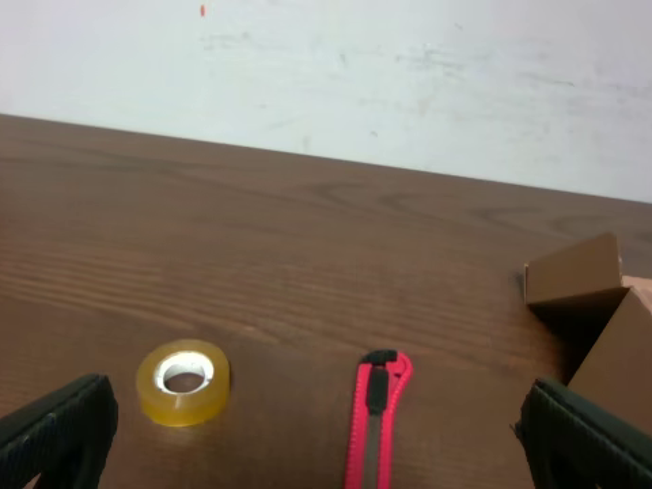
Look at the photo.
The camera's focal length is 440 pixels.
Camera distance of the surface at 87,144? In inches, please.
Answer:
23
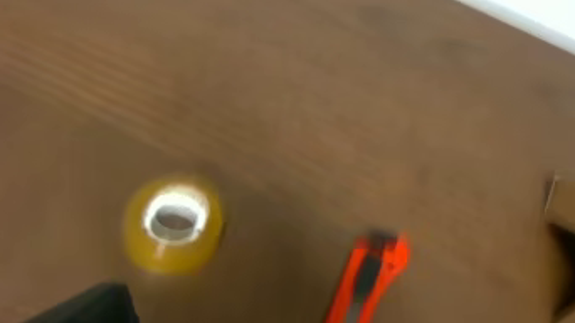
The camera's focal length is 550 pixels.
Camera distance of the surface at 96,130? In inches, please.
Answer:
15
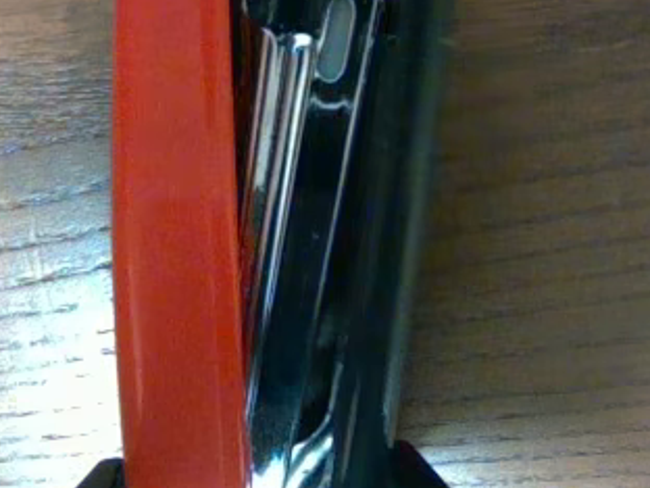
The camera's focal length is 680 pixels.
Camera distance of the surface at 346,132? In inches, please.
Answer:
3
